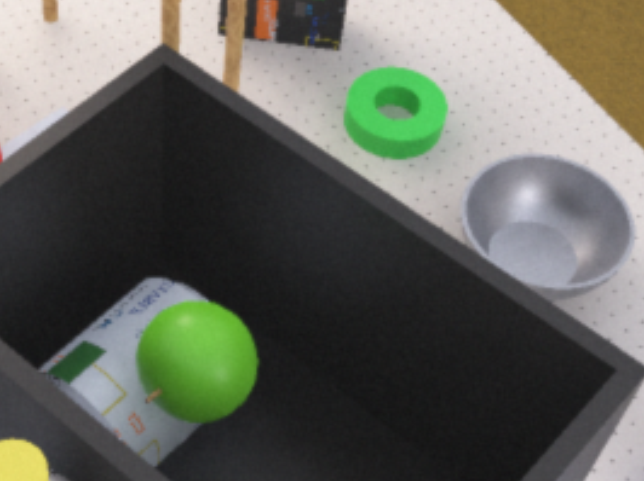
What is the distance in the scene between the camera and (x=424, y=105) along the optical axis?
0.904m

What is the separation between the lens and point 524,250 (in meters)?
0.855

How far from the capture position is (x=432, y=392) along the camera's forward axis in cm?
71.0

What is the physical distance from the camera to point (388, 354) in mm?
716

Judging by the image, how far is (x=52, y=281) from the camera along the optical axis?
0.724m
